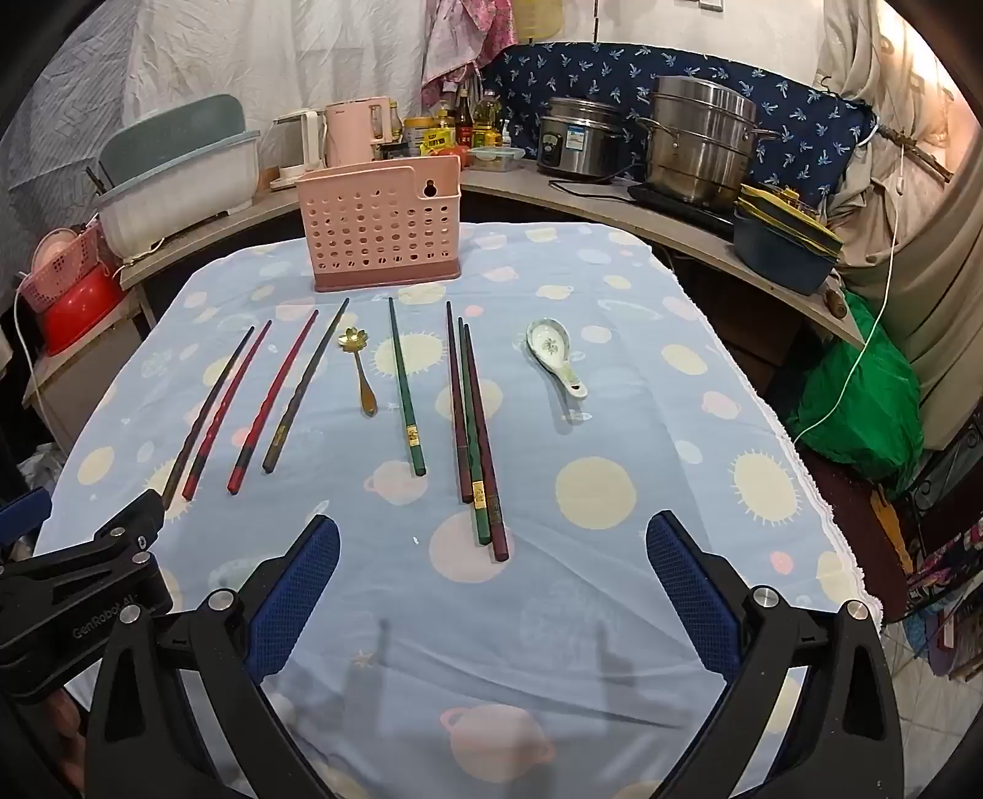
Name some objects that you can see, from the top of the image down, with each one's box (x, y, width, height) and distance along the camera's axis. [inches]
- stainless steel steamer pot: [637, 76, 141, 135]; 22.5 in
- sauce bottle: [454, 87, 20, 61]; 42.2 in
- pink electric kettle: [324, 96, 69, 71]; 30.8 in
- silver rice cooker: [537, 97, 88, 82]; 33.3 in
- pink plastic basket: [297, 155, 164, 136]; 14.8 in
- chopstick: [389, 297, 37, 179]; 9.8 in
- chopstick: [262, 298, 88, 176]; 9.7 in
- chopstick: [446, 301, 28, 203]; 10.7 in
- chopstick: [227, 309, 91, 186]; 8.6 in
- white ceramic spoon: [527, 318, 61, 81]; 13.5 in
- chopstick: [458, 318, 34, 228]; 8.9 in
- chopstick: [182, 320, 90, 181]; 9.0 in
- chopstick: [463, 325, 46, 237]; 7.9 in
- gold metal spoon: [339, 328, 38, 89]; 13.2 in

